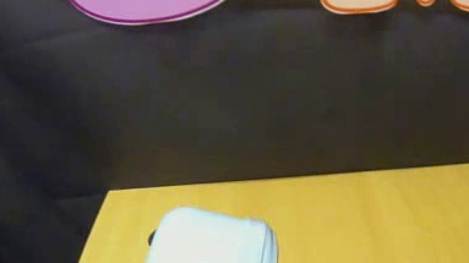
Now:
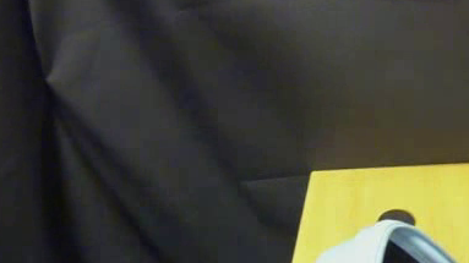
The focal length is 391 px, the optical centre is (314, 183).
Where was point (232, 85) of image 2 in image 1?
[30, 116]
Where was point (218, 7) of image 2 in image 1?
[13, 50]
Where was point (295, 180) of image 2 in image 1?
[95, 199]
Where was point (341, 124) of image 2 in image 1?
[121, 148]
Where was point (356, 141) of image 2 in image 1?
[138, 162]
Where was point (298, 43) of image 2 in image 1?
[75, 78]
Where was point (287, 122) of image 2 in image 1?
[77, 148]
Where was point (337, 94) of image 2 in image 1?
[112, 122]
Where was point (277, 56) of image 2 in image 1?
[60, 91]
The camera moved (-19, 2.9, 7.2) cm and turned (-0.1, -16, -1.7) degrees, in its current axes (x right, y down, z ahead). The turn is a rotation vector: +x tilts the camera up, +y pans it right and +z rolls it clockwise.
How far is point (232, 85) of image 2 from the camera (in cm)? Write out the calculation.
Match in image 1: (30, 116)
Lens distortion: too large to triangulate
Estimated depth ≈ 57.6 cm
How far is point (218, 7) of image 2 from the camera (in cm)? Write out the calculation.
Match in image 1: (13, 50)
Lens distortion: too large to triangulate
Estimated depth ≈ 48.8 cm
